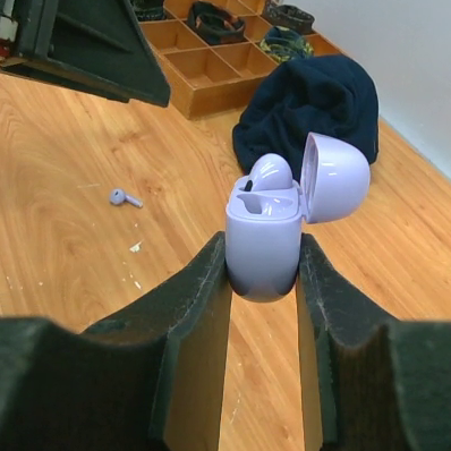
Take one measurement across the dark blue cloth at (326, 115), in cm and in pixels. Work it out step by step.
Actual size ≈ 19.0 cm
Edge pixels: (235, 126), (377, 110)
Apparent size = sqrt((377 - 235)^2 + (126 - 110)^2) = 143 px
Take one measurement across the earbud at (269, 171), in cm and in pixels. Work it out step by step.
Actual size ≈ 1.2 cm
Edge pixels: (251, 173), (290, 170)
Apparent size = sqrt((290 - 251)^2 + (173 - 170)^2) = 39 px
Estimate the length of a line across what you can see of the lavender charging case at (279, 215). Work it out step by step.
Actual size ≈ 4.8 cm
Edge pixels: (229, 278), (341, 141)
Apparent size = sqrt((341 - 229)^2 + (278 - 141)^2) = 177 px
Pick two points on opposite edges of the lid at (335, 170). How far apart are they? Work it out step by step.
Actual size ≈ 2.3 cm
Edge pixels: (335, 138), (335, 219)
Apparent size = 219 - 138 = 81 px
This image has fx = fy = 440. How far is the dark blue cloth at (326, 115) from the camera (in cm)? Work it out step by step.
Depth = focal length * actual size / apparent size = 440 * 19.0 / 143 = 58.5 cm
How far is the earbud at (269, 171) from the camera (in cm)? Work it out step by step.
Depth = focal length * actual size / apparent size = 440 * 1.2 / 39 = 13.5 cm
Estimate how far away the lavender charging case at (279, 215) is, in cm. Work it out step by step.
Depth = focal length * actual size / apparent size = 440 * 4.8 / 177 = 11.9 cm
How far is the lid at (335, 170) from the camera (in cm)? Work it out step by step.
Depth = focal length * actual size / apparent size = 440 * 2.3 / 81 = 12.5 cm
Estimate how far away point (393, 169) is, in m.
0.662
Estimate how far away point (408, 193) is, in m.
0.630
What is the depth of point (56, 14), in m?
0.200
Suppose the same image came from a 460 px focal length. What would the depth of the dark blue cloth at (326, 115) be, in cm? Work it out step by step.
Depth = focal length * actual size / apparent size = 460 * 19.0 / 143 = 61.1 cm
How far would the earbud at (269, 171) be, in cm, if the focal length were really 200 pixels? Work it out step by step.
Depth = focal length * actual size / apparent size = 200 * 1.2 / 39 = 6.2 cm
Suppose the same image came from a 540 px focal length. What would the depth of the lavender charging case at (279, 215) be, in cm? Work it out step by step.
Depth = focal length * actual size / apparent size = 540 * 4.8 / 177 = 14.6 cm
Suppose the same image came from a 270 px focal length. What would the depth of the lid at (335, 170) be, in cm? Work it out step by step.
Depth = focal length * actual size / apparent size = 270 * 2.3 / 81 = 7.7 cm
